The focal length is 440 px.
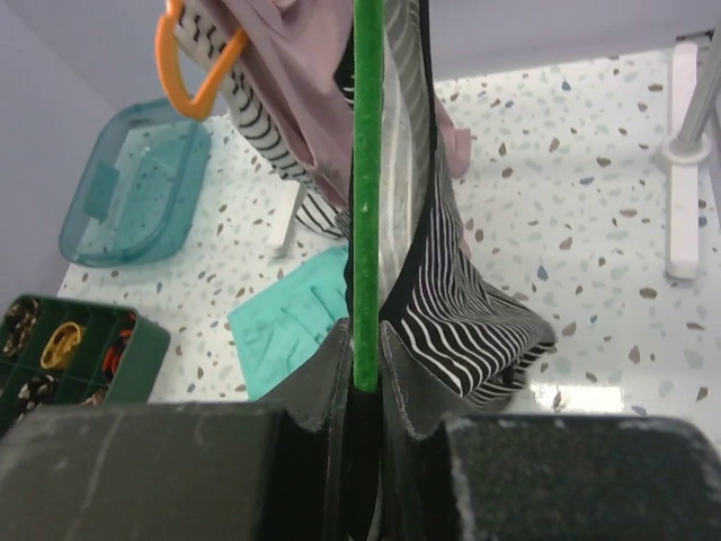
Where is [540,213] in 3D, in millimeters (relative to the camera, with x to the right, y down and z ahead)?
(239, -89, 620)

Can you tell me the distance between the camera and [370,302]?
97 mm

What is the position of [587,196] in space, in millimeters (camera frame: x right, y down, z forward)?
(301, -111, 609)

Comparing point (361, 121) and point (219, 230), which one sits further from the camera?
point (219, 230)

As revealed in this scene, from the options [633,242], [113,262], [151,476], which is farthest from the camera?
[113,262]

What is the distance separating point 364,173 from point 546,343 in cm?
51.0

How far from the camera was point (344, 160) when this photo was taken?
0.557 meters

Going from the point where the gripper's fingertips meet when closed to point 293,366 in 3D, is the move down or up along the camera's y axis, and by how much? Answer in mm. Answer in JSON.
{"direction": "down", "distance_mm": 106}

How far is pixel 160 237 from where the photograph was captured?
28.83 inches

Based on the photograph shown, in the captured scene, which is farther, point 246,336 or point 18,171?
point 18,171

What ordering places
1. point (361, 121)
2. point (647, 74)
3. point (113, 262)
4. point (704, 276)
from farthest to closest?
point (113, 262) → point (647, 74) → point (704, 276) → point (361, 121)

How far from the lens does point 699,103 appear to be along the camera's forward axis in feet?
1.636

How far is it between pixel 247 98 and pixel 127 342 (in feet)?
1.495

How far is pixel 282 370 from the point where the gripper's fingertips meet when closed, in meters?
0.496

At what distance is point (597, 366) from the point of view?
51.7cm

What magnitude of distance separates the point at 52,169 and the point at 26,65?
0.641 feet

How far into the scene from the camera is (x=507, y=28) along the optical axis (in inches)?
27.77

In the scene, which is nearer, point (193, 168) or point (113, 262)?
point (113, 262)

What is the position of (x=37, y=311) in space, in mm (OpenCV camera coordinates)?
(-576, 59, 761)

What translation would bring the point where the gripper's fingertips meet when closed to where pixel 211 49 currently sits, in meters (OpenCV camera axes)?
(-0.141, -0.224, 0.246)

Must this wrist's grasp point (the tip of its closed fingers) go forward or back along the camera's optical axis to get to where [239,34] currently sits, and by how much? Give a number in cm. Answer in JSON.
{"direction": "forward", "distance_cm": 24.6}

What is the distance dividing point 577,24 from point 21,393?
3.414 ft

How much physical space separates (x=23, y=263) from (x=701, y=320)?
1.106m

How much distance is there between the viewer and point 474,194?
66.6cm

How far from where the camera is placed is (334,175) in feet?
1.692

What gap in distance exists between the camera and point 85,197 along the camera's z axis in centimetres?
85.0

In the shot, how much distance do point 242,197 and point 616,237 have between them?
0.613 metres
